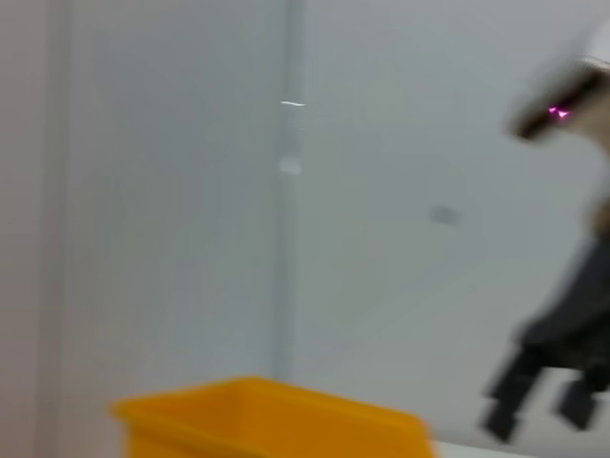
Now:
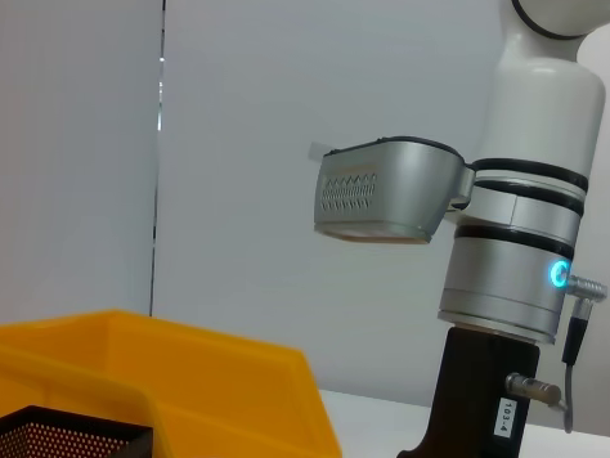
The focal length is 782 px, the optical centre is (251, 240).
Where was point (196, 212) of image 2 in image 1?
[317, 275]
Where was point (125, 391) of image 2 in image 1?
out of view
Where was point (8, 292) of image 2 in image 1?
[153, 360]
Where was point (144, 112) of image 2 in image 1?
[266, 185]
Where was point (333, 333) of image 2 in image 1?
[456, 389]
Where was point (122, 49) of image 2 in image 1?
[244, 132]
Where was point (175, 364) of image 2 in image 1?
[302, 428]
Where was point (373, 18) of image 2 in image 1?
[478, 86]
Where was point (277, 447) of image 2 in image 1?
out of view
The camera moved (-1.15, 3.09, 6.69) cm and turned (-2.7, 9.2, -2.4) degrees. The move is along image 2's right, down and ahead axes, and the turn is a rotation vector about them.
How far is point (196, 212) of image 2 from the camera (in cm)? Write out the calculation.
In image 1: (317, 275)
Lens distortion: small
With the camera's turn undone = (317, 275) rotated by (2.7, -9.2, 2.4) degrees = (190, 238)
Disparity in y = 238 − 212 = 26 px
Pixels from centre = 238 − 240 = -2 px
Depth = (focal length × move down − pixels from centre × move ahead) ÷ disparity = (782 × 3.09 − (-2) × 6.69) ÷ 26 = (2416.38 − (-13.38)) ÷ 26 = 2429.76 ÷ 26 = 93.5 cm
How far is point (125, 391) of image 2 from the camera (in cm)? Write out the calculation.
In image 1: out of view, so can't triangulate
Depth ≈ 41.2 cm
